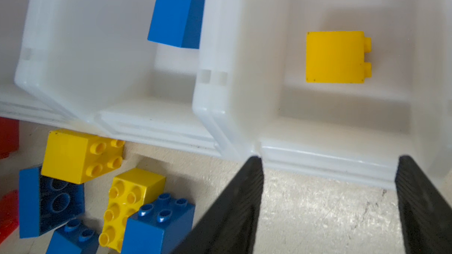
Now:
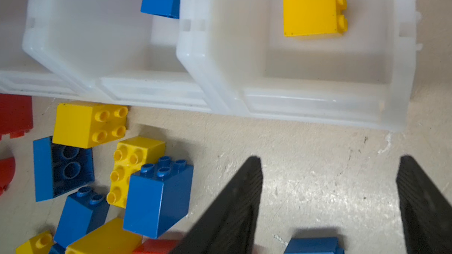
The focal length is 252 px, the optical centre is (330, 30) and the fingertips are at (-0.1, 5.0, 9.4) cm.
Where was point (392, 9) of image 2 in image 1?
[440, 79]
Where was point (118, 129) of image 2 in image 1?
[114, 160]
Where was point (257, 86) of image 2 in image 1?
[274, 135]
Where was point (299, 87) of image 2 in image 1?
[319, 140]
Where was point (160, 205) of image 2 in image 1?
[159, 253]
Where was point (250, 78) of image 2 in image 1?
[264, 123]
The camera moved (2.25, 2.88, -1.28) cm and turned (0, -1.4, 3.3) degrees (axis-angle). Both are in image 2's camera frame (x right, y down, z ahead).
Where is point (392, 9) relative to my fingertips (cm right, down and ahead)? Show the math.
In image 1: (440, 79)
Lens distortion: small
With the camera's turn undone = (440, 79) rotated by (0, 1.4, -3.3) degrees = (450, 73)
Parallax in y = 73 − 9 = 64 px
Pixels from centre = 73 − 30 = 43 px
Depth = (focal length × move down − pixels from centre × move ahead) / parallax = (252 × 2.88 − 43 × (-1.28)) / 64 = (725.76 − (-55.04)) / 64 = 780.8 / 64 = 12.2 cm
Right of the camera = (x − centre x) × depth / focal length = (392 − 330) × 12.2 / 252 = 3.0 cm
Down from the camera = (y − centre y) × depth / focal length = (9 − 30) × 12.2 / 252 = -1.0 cm
Offset = (right, down, depth) − fingertips = (3.0, -1.0, 12.2) − (-0.1, 5.0, 9.4) = (3.1, -6.0, 2.8) cm
Would the fingertips close on that exact spot? no
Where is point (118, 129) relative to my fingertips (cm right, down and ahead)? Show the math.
In image 1: (114, 160)
Lens distortion: small
With the camera's turn undone = (114, 160) rotated by (0, 1.4, -3.3) degrees = (132, 169)
Parallax in y = 169 − 129 = 40 px
Pixels from centre = 169 − 30 = 139 px
Depth = (focal length × move down − pixels from centre × move ahead) / parallax = (252 × 2.88 − 139 × (-1.28)) / 40 = (725.76 − (-177.92)) / 40 = 903.68 / 40 = 22.6 cm
Right of the camera ≈ -19.1 cm
Down from the camera ≈ 8.3 cm
Offset = (right, down, depth) − fingertips = (-19.1, 8.3, 22.6) − (-0.1, 5.0, 9.4) = (-19.0, 3.3, 13.2) cm
Would the fingertips close on that exact spot? no
